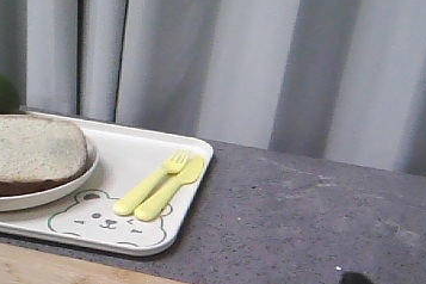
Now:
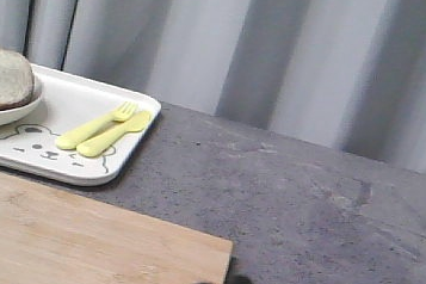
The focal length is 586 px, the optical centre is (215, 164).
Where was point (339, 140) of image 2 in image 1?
[401, 160]
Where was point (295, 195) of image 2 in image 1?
[358, 235]
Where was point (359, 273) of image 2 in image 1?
out of view
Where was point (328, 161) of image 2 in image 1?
[391, 188]
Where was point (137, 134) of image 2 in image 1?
[192, 185]
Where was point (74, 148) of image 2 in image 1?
[132, 213]
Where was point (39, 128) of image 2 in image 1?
[97, 193]
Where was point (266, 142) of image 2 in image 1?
[324, 174]
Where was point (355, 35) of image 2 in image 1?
[406, 53]
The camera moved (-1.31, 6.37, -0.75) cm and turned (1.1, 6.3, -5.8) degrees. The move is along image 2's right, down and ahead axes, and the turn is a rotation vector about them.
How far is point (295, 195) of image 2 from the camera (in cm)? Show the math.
Match in image 1: (358, 235)
Lens distortion: small
Corrected for the turn = (358, 235) rotated by (-1.1, -6.3, 5.8) degrees = (283, 256)
Disparity in y = 256 − 195 = 61 px
Pixels from centre = 256 − 164 = 92 px
Depth = (focal length × move down − pixels from centre × move ahead) / disparity = (586 × 6.37 − 92 × (-0.75)) / 61 = (3732.82 − (-69)) / 61 = 3801.82 / 61 = 62.3 cm
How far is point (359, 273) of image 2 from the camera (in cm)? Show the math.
Match in image 1: out of view, so can't triangulate
Depth ≈ 50.7 cm
